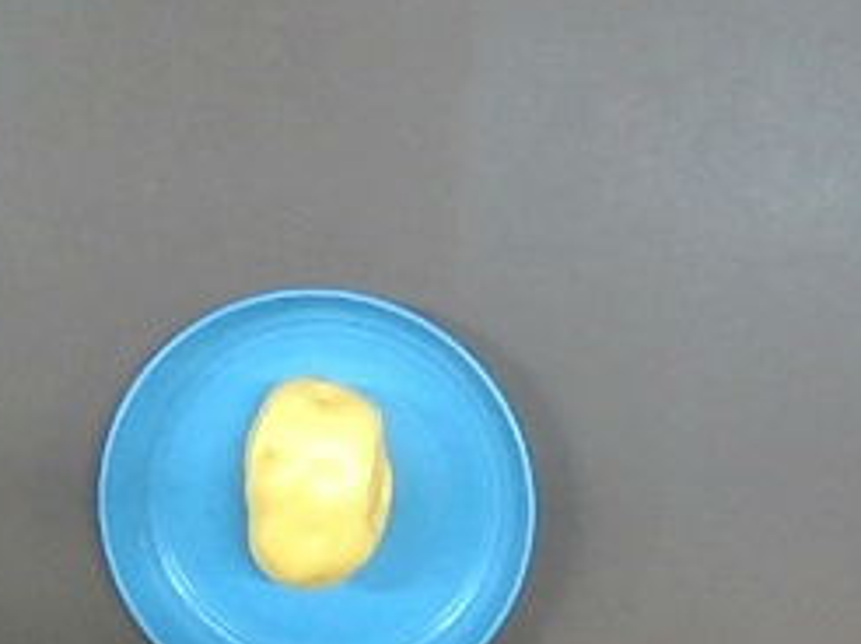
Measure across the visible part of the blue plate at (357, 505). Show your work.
Real size: about 19.8 cm
Edge pixels: (99, 505), (533, 505)
Size in the image = 533 - 99 = 434 px
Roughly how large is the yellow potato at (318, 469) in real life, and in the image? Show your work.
Real size: about 9.1 cm
Edge pixels: (318, 379), (318, 586)
Size in the image = 586 - 379 = 207 px
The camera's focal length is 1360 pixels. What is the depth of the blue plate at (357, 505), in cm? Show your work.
Depth = focal length * real size / size in the image = 1360 * 19.8 / 434 = 62.0 cm
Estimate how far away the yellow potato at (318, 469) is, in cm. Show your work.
Depth = focal length * real size / size in the image = 1360 * 9.1 / 207 = 59.8 cm
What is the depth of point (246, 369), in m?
0.622
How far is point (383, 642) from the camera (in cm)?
63.9
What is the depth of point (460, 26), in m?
0.607
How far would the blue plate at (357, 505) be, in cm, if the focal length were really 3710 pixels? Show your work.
Depth = focal length * real size / size in the image = 3710 * 19.8 / 434 = 169.3 cm
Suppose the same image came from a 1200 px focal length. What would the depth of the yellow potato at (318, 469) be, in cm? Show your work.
Depth = focal length * real size / size in the image = 1200 * 9.1 / 207 = 52.8 cm
